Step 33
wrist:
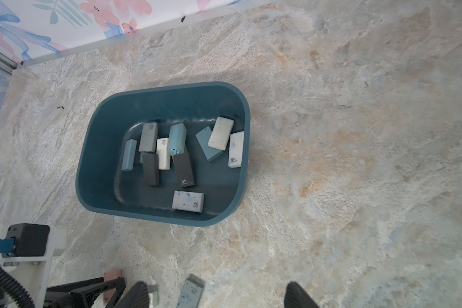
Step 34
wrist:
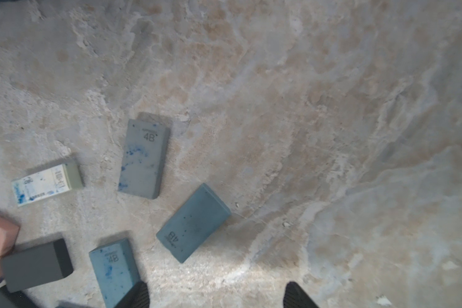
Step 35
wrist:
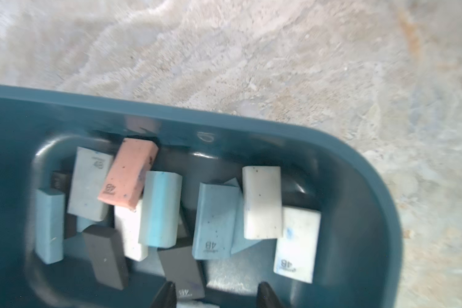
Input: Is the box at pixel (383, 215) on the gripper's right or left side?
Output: right
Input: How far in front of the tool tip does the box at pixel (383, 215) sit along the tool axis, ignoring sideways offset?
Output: about 0.005 meters
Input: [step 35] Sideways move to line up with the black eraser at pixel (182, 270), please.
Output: left 0.025 meters
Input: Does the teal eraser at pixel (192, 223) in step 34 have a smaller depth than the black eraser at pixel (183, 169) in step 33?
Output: yes
